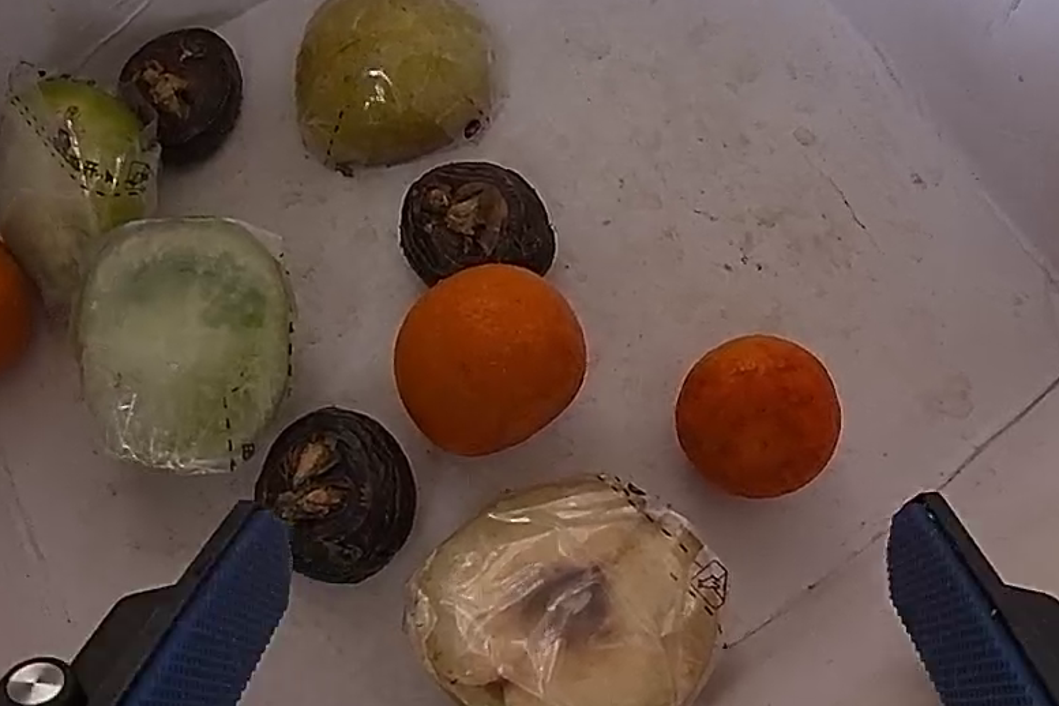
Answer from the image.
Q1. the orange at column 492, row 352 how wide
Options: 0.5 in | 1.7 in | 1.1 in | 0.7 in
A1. 1.7 in

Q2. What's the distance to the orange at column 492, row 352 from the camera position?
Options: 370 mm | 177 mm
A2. 177 mm

